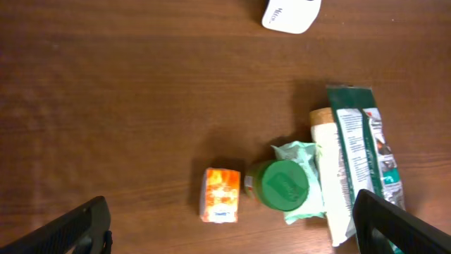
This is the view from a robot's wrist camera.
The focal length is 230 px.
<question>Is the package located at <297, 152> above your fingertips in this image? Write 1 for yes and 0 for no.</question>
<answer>1</answer>
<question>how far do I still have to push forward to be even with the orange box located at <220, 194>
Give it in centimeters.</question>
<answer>18.3 cm</answer>
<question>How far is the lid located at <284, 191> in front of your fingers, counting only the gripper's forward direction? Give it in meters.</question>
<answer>0.156 m</answer>
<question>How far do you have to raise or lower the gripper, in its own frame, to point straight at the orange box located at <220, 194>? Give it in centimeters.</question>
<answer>Down: 15.9 cm</answer>
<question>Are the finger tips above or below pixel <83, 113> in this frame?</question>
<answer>Below</answer>
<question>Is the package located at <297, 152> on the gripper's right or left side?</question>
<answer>Right</answer>
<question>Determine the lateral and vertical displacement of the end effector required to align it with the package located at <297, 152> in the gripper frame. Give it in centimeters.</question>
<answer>Right: 11.4 cm, down: 12.6 cm</answer>
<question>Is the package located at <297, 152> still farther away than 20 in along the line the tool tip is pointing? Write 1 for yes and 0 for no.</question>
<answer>0</answer>
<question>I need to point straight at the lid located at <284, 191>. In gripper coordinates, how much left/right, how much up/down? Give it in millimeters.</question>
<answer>Right: 74 mm, down: 130 mm</answer>
